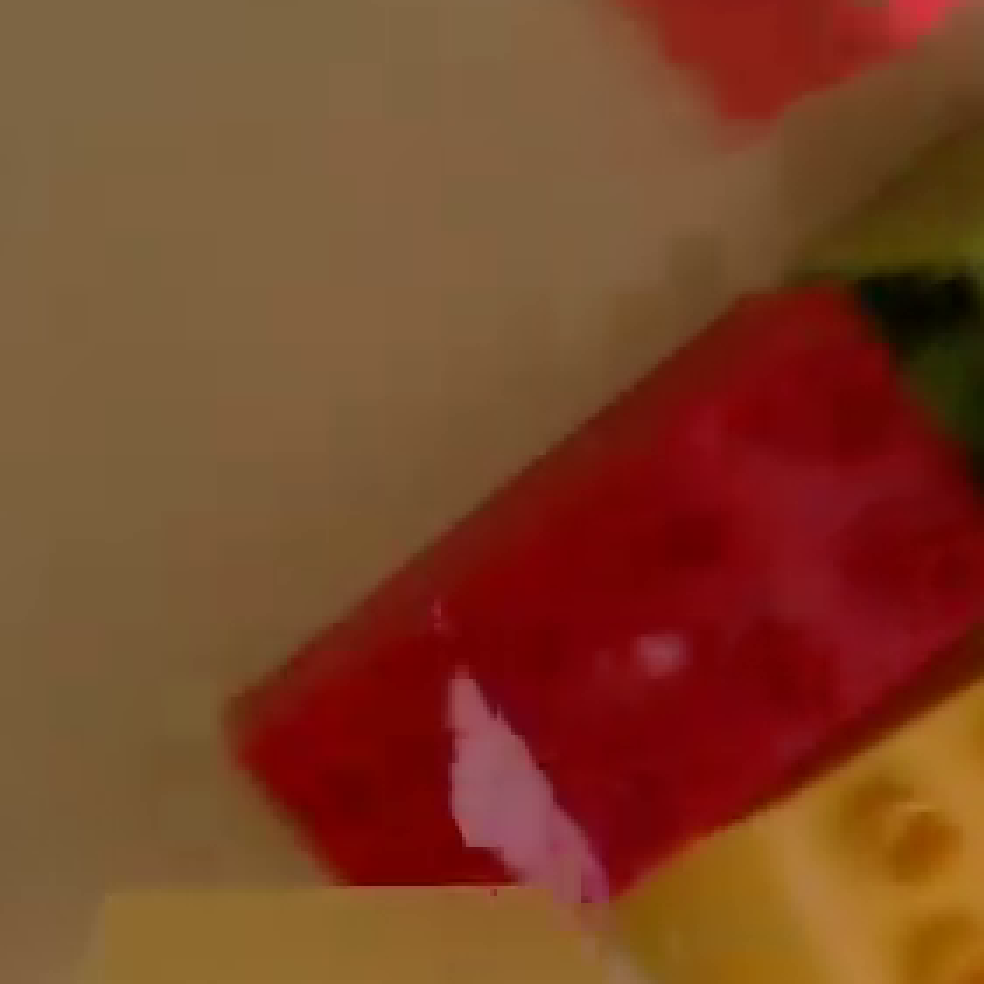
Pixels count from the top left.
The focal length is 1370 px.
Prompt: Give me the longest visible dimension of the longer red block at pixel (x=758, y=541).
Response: I make the longer red block at pixel (x=758, y=541) about 6.4 cm.

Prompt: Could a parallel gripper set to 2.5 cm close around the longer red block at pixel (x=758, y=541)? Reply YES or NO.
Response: NO

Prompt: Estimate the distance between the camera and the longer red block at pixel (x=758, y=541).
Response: The longer red block at pixel (x=758, y=541) sits about 11.7 cm away.

